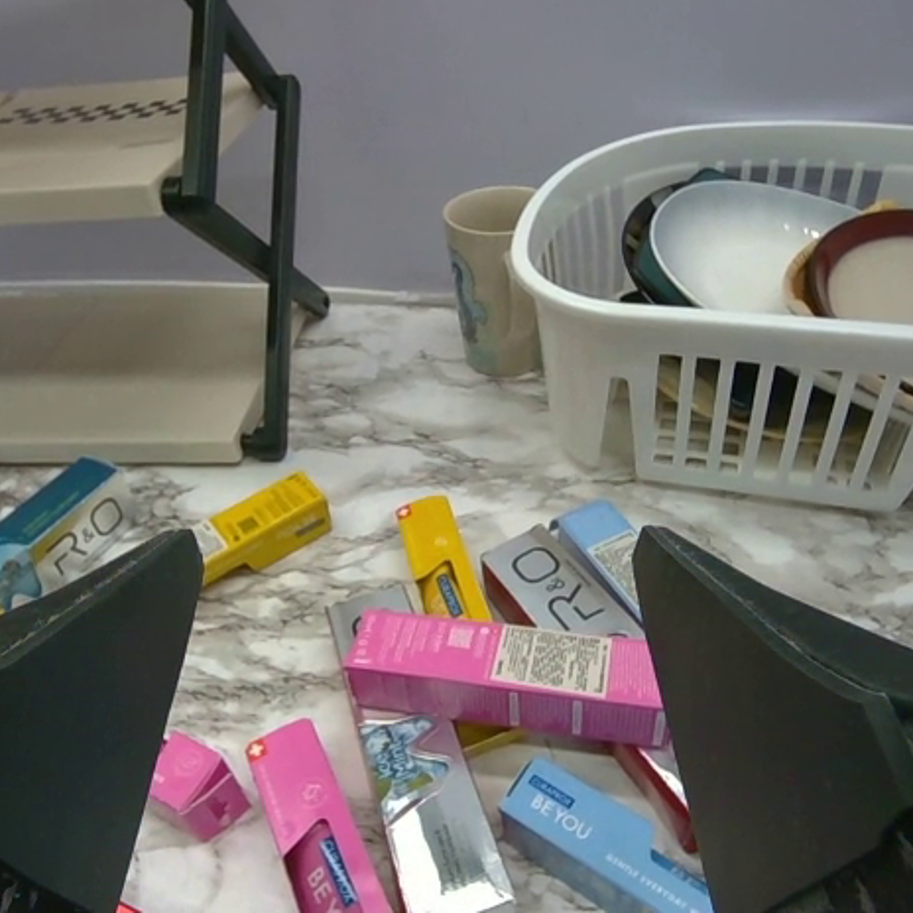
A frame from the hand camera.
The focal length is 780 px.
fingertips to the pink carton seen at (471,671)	9.5 in
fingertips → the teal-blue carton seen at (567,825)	10.1 in
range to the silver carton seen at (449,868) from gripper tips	9.9 in
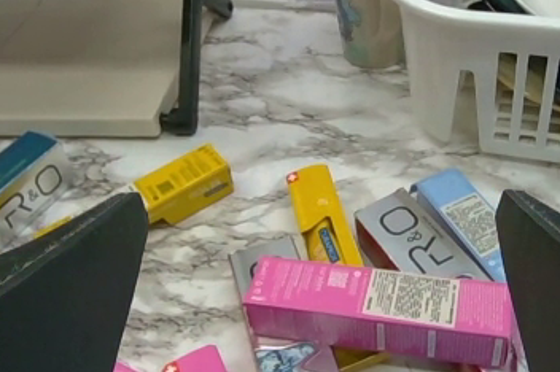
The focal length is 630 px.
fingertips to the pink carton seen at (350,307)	9.4 in
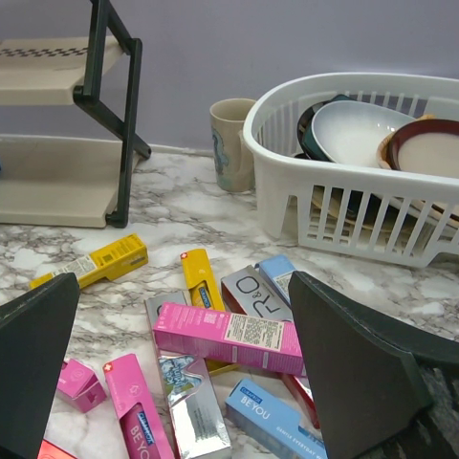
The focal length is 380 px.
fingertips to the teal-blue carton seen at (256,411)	10.0 in
